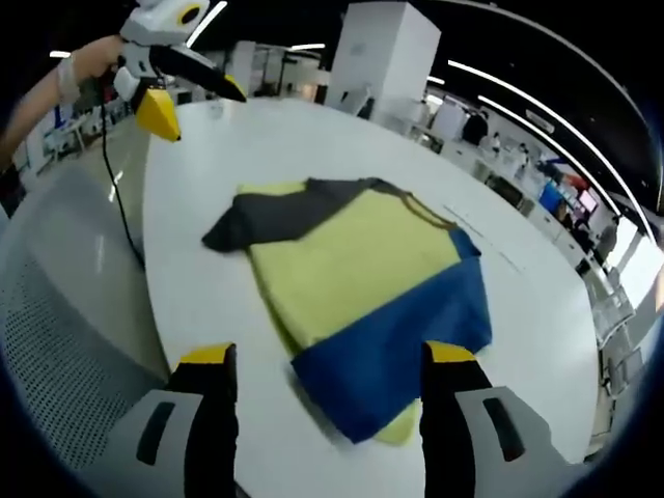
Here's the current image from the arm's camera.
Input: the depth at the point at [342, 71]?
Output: Close to 2392mm.
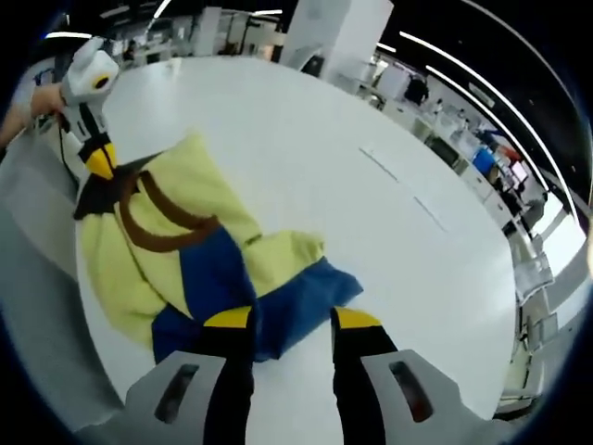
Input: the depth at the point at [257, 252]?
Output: Close to 154mm.
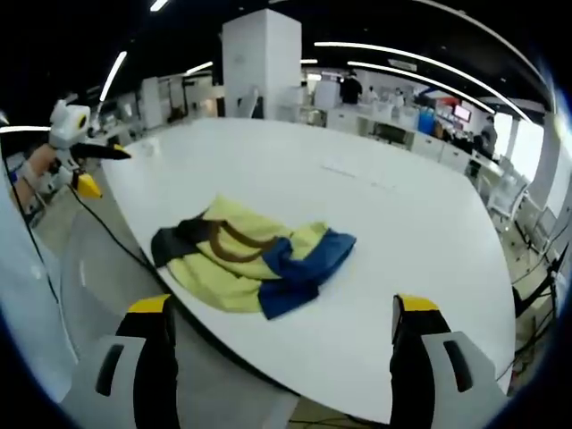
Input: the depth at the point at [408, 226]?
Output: Close to 386mm.
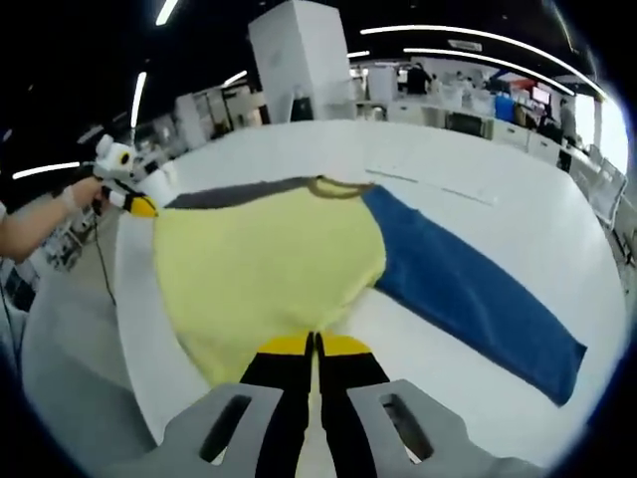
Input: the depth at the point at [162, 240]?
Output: Close to 273mm.
